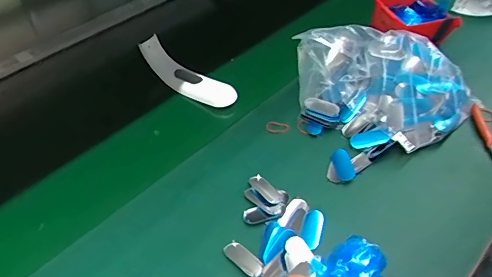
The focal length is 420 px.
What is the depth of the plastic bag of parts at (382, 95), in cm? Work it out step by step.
Endpoints: (297, 56), (473, 102)
Real span ~ 28.1 cm
Span in the image = sqrt((473 - 297)**2 + (102 - 56)**2) = 182 px
Distance from the camera = focal length * real span / span in the image = 420 * 28.1 / 182 = 64.8 cm
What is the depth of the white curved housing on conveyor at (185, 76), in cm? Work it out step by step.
Endpoints: (138, 44), (230, 106)
Real span ~ 19.8 cm
Span in the image = sqrt((230 - 138)**2 + (106 - 44)**2) = 111 px
Distance from the camera = focal length * real span / span in the image = 420 * 19.8 / 111 = 74.9 cm
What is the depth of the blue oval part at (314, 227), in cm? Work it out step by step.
Endpoints: (321, 211), (310, 249)
Real span ~ 5.1 cm
Span in the image = sqrt((321 - 310)**2 + (249 - 211)**2) = 40 px
Distance from the camera = focal length * real span / span in the image = 420 * 5.1 / 40 = 53.5 cm
